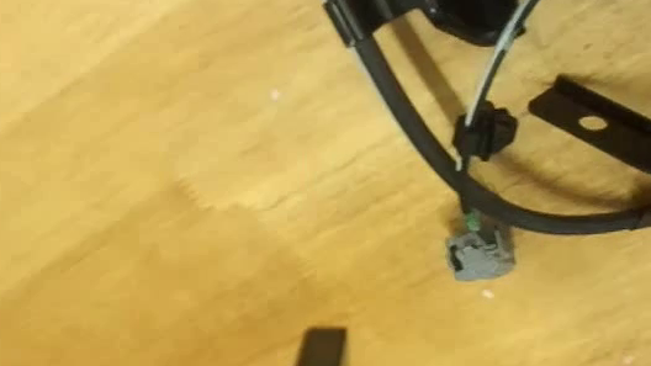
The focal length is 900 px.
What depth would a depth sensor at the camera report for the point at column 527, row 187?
14.3in
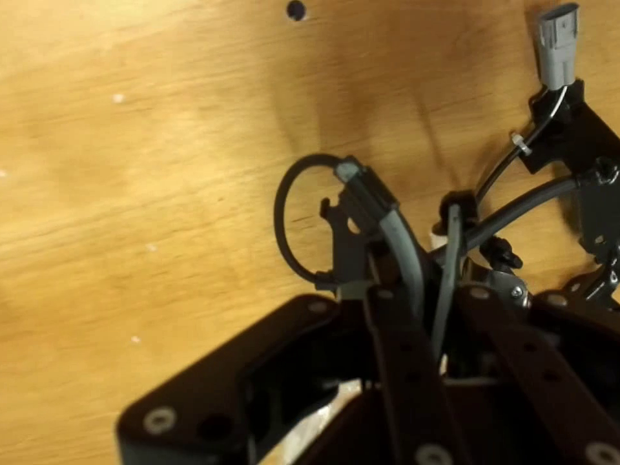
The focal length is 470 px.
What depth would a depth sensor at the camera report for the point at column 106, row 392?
13.2in
